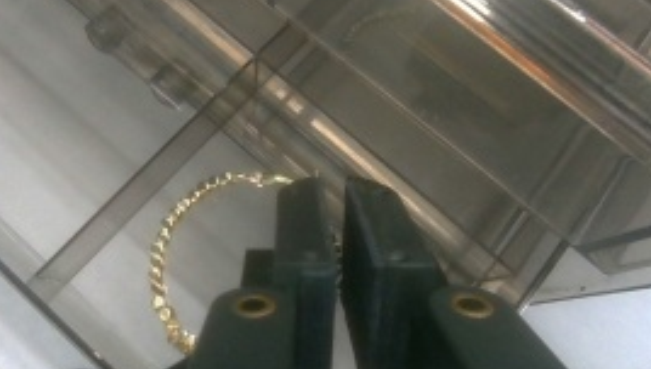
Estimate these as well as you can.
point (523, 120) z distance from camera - 3.4 in
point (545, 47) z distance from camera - 2.8 in
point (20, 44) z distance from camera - 6.5 in
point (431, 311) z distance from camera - 2.7 in
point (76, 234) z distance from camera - 5.9 in
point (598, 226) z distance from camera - 3.6 in
